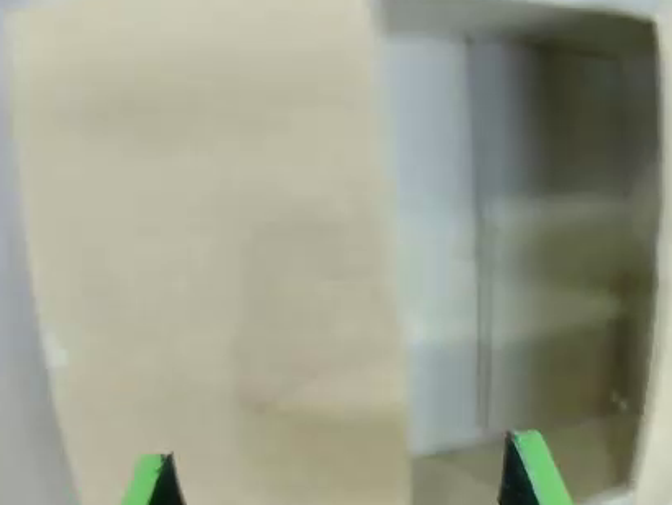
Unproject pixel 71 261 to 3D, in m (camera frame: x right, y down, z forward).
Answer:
(-0.085, 0.002, 0.178)

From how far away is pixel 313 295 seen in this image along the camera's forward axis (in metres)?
0.166

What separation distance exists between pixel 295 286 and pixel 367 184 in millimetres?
35

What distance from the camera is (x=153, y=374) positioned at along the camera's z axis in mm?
180

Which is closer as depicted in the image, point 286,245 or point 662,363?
point 286,245

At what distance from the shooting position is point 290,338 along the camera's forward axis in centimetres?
16.9

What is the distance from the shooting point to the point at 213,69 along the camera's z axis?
0.157 metres

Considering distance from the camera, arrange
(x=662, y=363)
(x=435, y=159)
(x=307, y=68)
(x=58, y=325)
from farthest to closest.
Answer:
(x=435, y=159), (x=662, y=363), (x=58, y=325), (x=307, y=68)

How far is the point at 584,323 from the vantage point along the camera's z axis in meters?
0.383

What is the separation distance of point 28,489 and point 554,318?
0.343 metres

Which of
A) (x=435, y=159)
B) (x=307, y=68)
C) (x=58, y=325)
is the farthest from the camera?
(x=435, y=159)

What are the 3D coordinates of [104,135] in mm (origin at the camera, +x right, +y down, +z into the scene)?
(-69, -36, 167)

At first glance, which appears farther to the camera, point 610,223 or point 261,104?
point 610,223

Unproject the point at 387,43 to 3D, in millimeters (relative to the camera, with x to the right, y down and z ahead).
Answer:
(29, -115, 313)

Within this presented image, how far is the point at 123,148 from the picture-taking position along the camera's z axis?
0.167 meters

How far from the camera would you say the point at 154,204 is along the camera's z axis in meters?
0.168

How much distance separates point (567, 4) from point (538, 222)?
0.156 meters

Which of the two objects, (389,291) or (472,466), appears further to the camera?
(472,466)

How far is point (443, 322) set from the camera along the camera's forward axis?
348 millimetres

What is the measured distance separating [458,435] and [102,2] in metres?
0.317

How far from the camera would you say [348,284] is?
16.4 cm

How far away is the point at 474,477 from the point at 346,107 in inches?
9.89

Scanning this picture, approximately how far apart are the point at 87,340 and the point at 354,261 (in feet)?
0.305
